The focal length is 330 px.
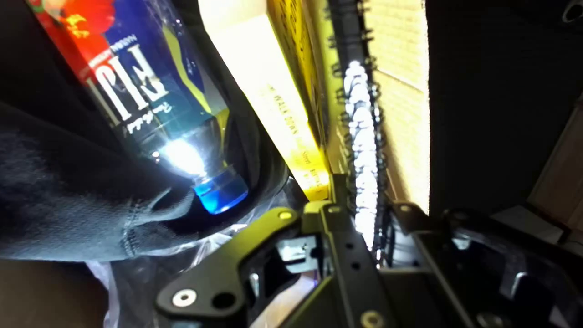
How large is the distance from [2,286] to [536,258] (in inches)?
11.76

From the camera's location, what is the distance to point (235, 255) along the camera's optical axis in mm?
101

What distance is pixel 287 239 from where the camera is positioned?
0.116 meters

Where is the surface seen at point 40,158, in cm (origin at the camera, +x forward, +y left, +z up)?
(17.0, 12.8, 0.3)

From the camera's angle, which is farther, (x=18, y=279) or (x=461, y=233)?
(x=18, y=279)

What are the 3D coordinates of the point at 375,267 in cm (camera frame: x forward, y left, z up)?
(9.0, -2.2, -2.8)

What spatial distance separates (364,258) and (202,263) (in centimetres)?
4.7

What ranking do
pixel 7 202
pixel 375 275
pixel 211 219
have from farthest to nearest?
pixel 211 219 → pixel 7 202 → pixel 375 275

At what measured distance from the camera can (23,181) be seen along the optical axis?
166 millimetres

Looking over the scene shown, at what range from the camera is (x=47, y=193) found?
0.558ft

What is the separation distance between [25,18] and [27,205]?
0.100 metres

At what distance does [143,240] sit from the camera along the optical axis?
204 millimetres

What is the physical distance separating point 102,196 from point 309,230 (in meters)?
0.124

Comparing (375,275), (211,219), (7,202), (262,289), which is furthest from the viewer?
(211,219)

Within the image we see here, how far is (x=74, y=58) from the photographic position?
165 millimetres

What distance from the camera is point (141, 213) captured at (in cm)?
19.1

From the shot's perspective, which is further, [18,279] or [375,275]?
[18,279]

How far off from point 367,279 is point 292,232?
0.039m

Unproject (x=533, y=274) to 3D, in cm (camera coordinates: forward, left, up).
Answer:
(10.0, -7.2, -3.3)

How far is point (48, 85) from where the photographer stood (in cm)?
18.5

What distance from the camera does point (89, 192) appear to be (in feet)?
0.586

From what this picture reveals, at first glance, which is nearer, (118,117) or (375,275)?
(375,275)

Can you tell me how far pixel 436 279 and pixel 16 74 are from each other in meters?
0.221
